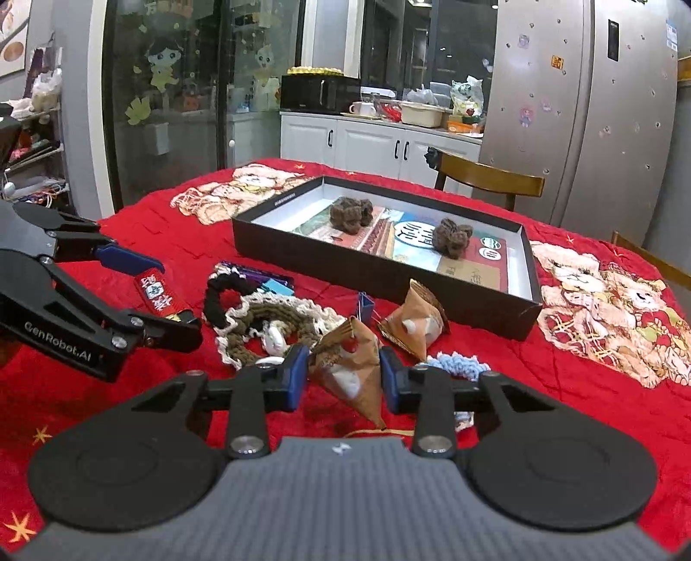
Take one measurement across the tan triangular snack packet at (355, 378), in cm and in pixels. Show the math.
Actual span ≈ 2.9 cm
Endpoints: (341, 399), (379, 346)
Apparent span = sqrt((379 - 341)^2 + (399 - 346)^2) = 65 px
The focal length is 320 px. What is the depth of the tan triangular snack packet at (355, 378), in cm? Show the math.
Depth = focal length * actual span / apparent span = 320 * 2.9 / 65 = 14.3 cm
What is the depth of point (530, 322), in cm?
24.4
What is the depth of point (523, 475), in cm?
4.2
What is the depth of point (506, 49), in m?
0.984
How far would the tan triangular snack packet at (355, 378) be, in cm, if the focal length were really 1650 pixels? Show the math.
Depth = focal length * actual span / apparent span = 1650 * 2.9 / 65 = 73.6 cm
